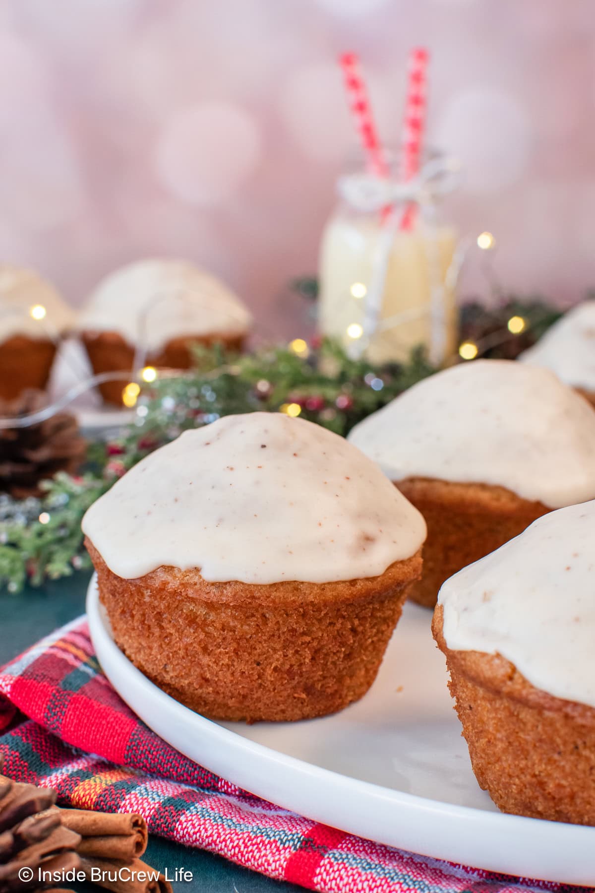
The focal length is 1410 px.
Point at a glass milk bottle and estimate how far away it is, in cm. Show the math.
Position in the image: (390, 267)
Endpoints: (388, 361), (395, 179)
Apparent size = √((395 - 388)² + (361 - 179)²) = 182 px
Physical size ≈ 10.1 cm
Distance = focal length × physical size / apparent size = 1410 × 10.1 / 182 = 78.2 cm
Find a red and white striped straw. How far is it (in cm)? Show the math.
Position in the image: (413, 125)
Endpoints: (406, 228), (418, 46)
Apparent size = √((418 - 406)² + (228 - 46)²) = 182 px
Physical size ≈ 9.7 cm
Distance = focal length × physical size / apparent size = 1410 × 9.7 / 182 = 75.1 cm
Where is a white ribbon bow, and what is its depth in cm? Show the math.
Position in the image: (399, 191)
Endpoints: (341, 196), (460, 176)
Apparent size = √((460 - 341)² + (196 - 176)²) = 121 px
Physical size ≈ 6.6 cm
Distance = focal length × physical size / apparent size = 1410 × 6.6 / 121 = 76.9 cm
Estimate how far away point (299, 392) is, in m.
0.68
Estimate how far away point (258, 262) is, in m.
0.97
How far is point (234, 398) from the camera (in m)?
0.67
